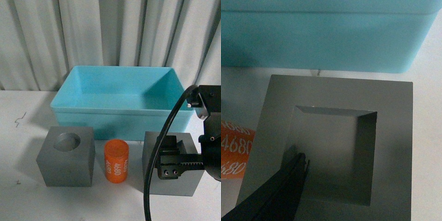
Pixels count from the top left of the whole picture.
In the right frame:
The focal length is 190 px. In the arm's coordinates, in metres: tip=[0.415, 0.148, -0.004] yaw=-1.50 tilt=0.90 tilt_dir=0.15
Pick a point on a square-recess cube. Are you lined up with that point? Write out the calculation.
Square-recess cube: pixel (395, 139)
Where the gripper would land, going straight down: (372, 155)
Error right in the picture ≈ 0.012 m
Error up in the picture ≈ 0.007 m
Picture right, in the arm's axes = (cos(yaw), sin(yaw)) = (cos(-1.50), sin(-1.50)) = (0.071, -0.997)
Picture up, in the arm's axes = (-sin(yaw), cos(yaw)) = (0.997, 0.071)
Move = error right × picture right + error up × picture up = 0.012 × (0.071, -0.997) + 0.007 × (0.997, 0.071) = (0.008, -0.011) m
New position = tip + move = (0.415, 0.148) + (0.008, -0.011) = (0.423, 0.137) m
Distance to move = √(0.008² + (-0.011)²) = 0.014 m
Lined up (within 0.02 m)? 0.014 < 0.02, so yes
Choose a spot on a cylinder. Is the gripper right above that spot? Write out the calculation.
Cylinder: pixel (230, 154)
Where the gripper would land, going straight down: (372, 155)
Error right in the picture ≈ -0.102 m
Error up in the picture ≈ 0.003 m
Picture right, in the arm's axes = (cos(yaw), sin(yaw)) = (cos(-1.50), sin(-1.50)) = (0.071, -0.997)
Picture up, in the arm's axes = (-sin(yaw), cos(yaw)) = (0.997, 0.071)
Move = error right × picture right + error up × picture up = -0.102 × (0.071, -0.997) + 0.003 × (0.997, 0.071) = (-0.004, 0.102) m
New position = tip + move = (0.415, 0.148) + (-0.004, 0.102) = (0.411, 0.250) m
Distance to move = √((-0.004)² + 0.102²) = 0.102 m
Lined up (within 0.02 m)? 0.102 ≥ 0.02, so no
